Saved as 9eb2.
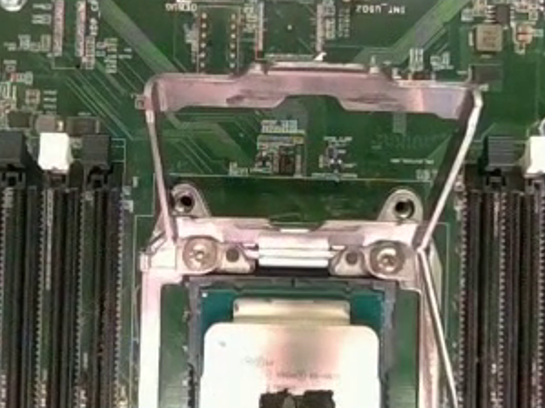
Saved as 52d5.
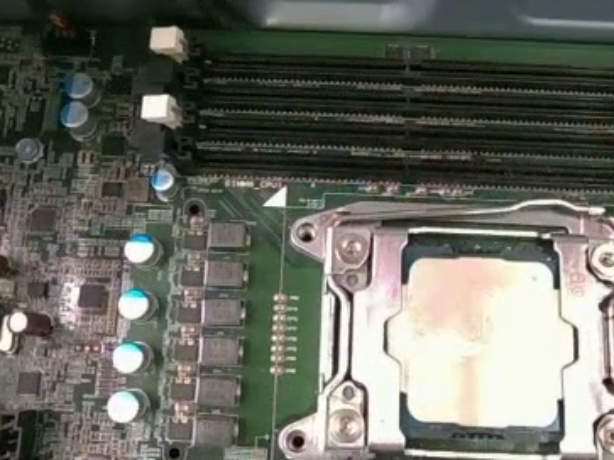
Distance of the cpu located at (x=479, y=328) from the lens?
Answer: 17.4 centimetres
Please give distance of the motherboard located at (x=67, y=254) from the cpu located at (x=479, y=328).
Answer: 11.4 centimetres
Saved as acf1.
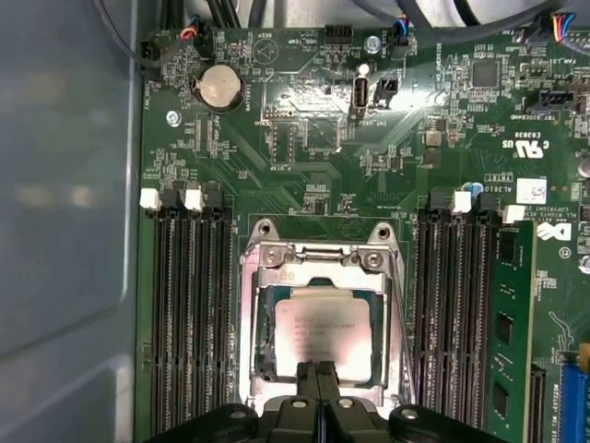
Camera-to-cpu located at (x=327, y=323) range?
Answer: 16.4 centimetres
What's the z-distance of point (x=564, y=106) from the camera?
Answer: 15.9 centimetres
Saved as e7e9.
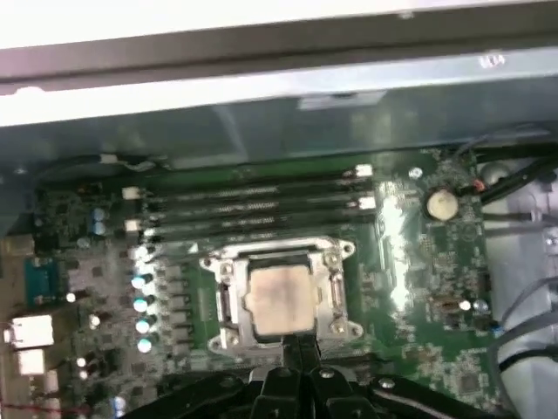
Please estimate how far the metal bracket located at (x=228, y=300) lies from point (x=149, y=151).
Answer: 10.6 centimetres
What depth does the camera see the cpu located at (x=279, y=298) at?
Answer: 22.4 centimetres
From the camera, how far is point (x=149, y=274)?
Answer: 23.1 centimetres
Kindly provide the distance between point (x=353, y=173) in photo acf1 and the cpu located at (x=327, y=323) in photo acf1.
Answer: 7.0 centimetres
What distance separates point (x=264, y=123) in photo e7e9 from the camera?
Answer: 14.8 centimetres
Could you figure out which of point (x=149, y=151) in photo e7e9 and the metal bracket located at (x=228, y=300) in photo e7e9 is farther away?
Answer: the metal bracket located at (x=228, y=300) in photo e7e9
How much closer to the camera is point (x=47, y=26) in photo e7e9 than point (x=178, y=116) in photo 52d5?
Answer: 10.1 centimetres
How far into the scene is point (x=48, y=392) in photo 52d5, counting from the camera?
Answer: 18.0 centimetres
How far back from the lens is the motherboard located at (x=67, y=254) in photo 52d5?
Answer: 18.8 centimetres
